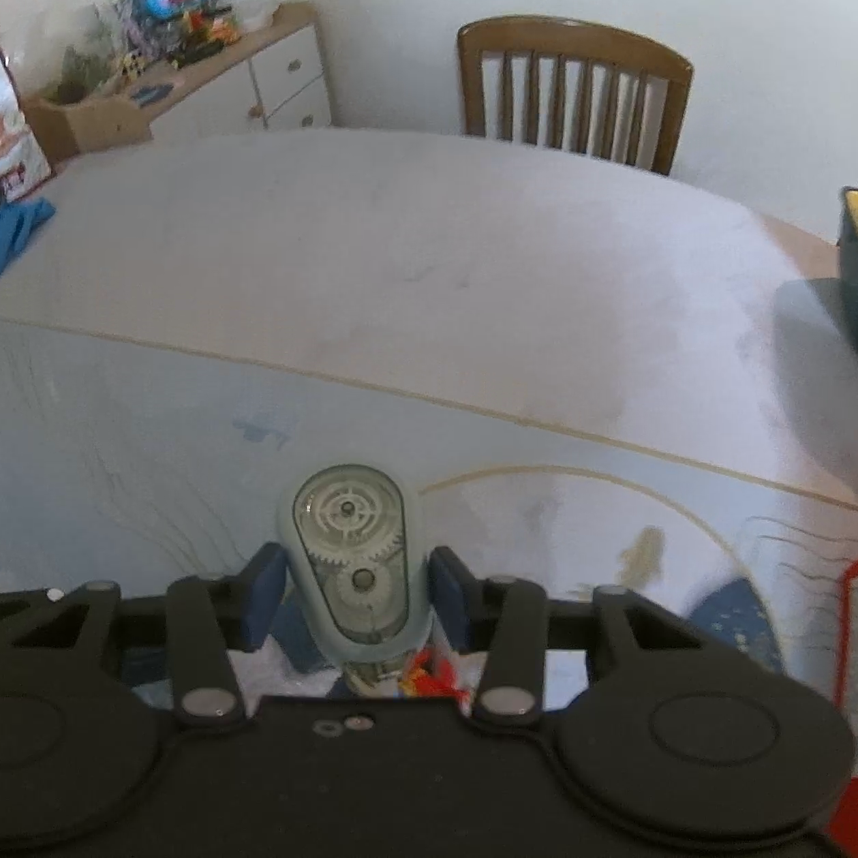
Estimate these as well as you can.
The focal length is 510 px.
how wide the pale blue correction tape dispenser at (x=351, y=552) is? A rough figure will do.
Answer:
Approximately 3 cm.
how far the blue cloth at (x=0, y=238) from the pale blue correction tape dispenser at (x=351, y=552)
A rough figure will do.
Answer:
Looks like 54 cm.
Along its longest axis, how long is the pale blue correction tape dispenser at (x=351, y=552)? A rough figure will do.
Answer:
6 cm, roughly.
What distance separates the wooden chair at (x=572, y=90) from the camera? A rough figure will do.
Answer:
Somewhere near 79 cm.
